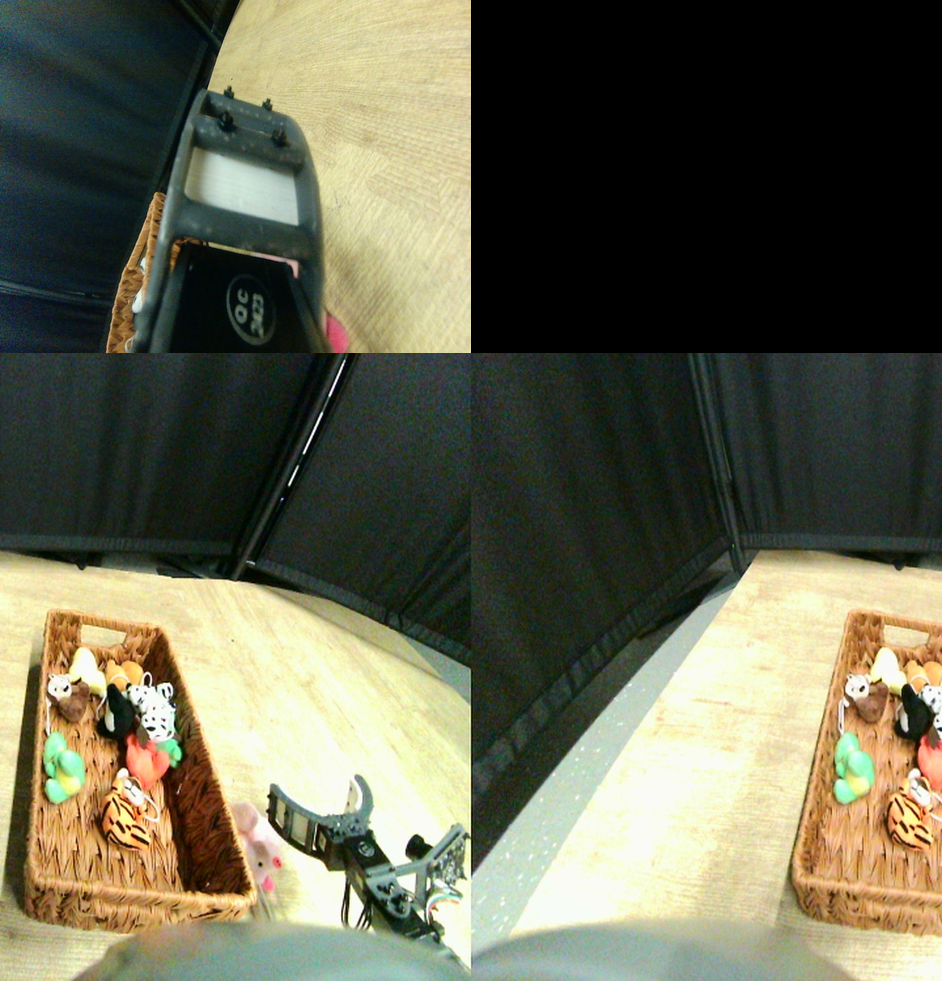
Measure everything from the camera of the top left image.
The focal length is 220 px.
- Is the point at (262, 95) at less than 0.2m from the camera?
- no
